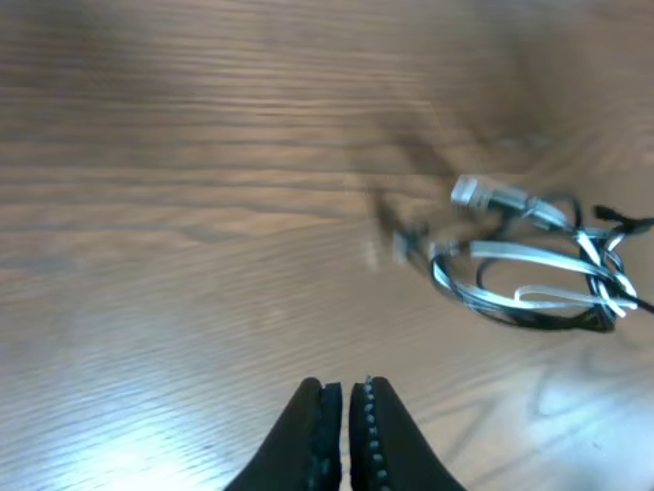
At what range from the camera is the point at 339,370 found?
315mm

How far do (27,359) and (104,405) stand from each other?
0.147 feet

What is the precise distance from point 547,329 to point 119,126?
0.41 meters

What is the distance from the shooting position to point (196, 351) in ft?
0.89

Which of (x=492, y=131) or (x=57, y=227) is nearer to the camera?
(x=57, y=227)

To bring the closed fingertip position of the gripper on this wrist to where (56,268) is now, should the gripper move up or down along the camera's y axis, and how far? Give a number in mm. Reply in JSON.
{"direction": "up", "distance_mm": 22}

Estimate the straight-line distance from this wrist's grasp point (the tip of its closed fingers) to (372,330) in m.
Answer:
0.24

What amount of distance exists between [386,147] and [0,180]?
25.0cm

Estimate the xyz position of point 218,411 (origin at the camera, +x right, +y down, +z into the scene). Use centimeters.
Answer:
(-6.6, 10.1, 27.2)

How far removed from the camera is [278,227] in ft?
0.99

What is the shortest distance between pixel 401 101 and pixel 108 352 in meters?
0.28

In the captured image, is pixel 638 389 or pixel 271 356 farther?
pixel 638 389

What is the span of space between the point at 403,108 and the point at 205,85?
0.535 ft

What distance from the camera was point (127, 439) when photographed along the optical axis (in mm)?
248

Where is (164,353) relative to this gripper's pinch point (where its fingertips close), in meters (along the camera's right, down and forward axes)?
(-0.098, 0.029, 0.166)

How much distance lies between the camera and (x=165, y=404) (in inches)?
10.17

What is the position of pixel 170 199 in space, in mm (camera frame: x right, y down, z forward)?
(-93, -27, 270)

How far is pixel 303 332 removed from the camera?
0.997 ft

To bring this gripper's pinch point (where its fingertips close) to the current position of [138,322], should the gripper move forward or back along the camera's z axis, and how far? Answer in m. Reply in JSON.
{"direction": "forward", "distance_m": 0.160}

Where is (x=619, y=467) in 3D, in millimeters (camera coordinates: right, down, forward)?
(323, 245, 469)

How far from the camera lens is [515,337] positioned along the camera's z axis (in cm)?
40.7

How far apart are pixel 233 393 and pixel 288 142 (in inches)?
6.71

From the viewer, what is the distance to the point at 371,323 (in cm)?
33.1

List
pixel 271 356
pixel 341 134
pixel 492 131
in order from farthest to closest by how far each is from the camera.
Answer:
pixel 492 131 > pixel 341 134 > pixel 271 356

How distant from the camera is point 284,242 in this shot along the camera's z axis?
11.93 inches

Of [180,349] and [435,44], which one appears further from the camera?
[435,44]

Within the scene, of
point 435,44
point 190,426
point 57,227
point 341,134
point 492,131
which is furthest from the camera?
point 492,131
